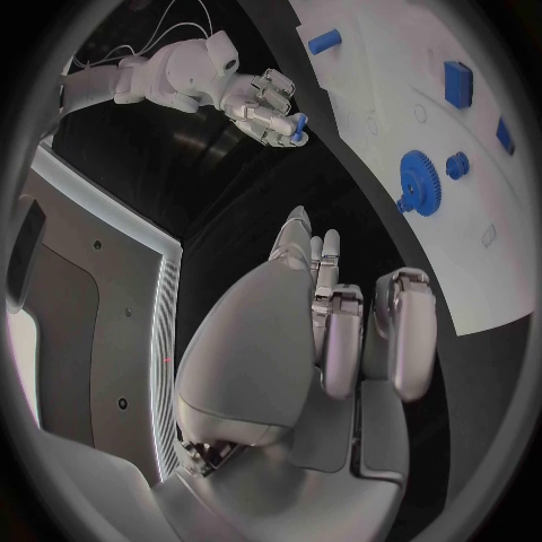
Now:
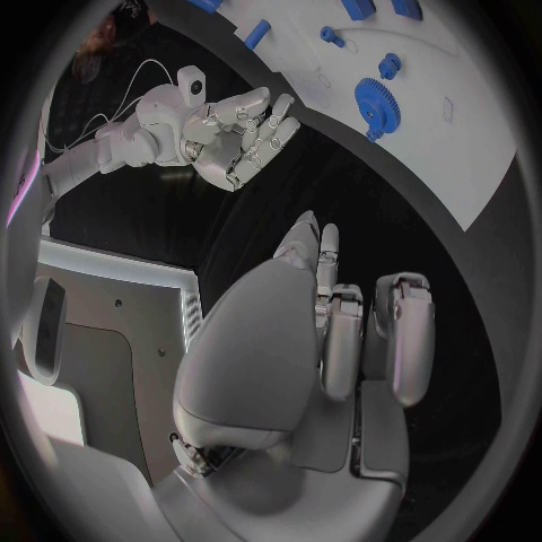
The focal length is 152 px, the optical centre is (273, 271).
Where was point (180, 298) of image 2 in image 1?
[159, 264]
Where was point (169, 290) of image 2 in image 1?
[151, 252]
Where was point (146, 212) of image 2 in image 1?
[148, 165]
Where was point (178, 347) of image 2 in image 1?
[148, 313]
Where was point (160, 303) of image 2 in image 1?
[139, 261]
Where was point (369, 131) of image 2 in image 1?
[401, 200]
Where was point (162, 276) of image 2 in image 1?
[147, 234]
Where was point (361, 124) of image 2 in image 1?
[395, 190]
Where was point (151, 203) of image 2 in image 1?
[157, 159]
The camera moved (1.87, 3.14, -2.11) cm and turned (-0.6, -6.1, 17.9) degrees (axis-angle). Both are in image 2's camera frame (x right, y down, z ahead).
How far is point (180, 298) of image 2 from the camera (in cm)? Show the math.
Match in image 1: (159, 264)
Lens distortion: too large to triangulate
Depth by eye ≈ 137.6 cm
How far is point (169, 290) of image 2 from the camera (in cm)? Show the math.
Match in image 1: (151, 252)
Lens distortion: too large to triangulate
Depth by eye ≈ 132.3 cm
